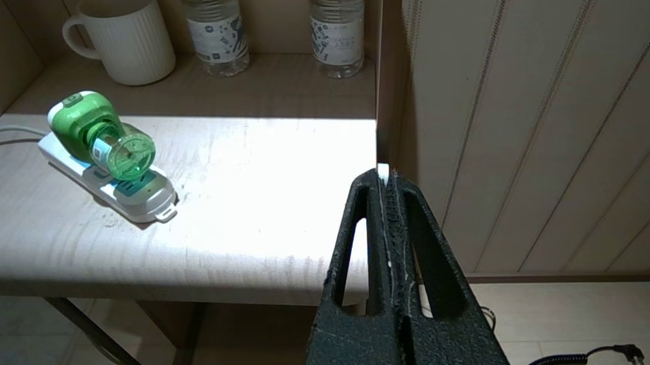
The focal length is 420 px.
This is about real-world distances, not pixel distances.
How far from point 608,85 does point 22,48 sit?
817 mm

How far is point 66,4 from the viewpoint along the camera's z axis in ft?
1.899

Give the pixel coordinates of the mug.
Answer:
(123, 36)

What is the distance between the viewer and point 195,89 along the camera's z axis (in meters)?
0.569

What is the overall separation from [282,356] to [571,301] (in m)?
0.763

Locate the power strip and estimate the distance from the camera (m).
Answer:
[126,195], 0.396 m

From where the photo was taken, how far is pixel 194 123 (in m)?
0.520

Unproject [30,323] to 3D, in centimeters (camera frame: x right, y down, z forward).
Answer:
(-76.8, 37.1, 110.7)

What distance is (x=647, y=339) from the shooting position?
0.977 meters

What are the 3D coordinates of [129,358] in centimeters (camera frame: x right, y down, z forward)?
(-36.6, 33.2, 78.5)

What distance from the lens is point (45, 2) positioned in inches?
22.59

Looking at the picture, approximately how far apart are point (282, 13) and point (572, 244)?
78.2cm

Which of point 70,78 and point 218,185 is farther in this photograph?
point 70,78

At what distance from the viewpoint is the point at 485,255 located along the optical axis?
948 mm

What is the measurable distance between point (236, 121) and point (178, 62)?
170 millimetres

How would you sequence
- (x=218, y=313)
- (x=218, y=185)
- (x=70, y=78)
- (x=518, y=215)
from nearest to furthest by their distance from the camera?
(x=218, y=185), (x=70, y=78), (x=518, y=215), (x=218, y=313)

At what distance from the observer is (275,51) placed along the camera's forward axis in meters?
0.620

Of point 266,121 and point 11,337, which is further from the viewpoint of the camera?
point 11,337

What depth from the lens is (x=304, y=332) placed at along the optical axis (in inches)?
40.74
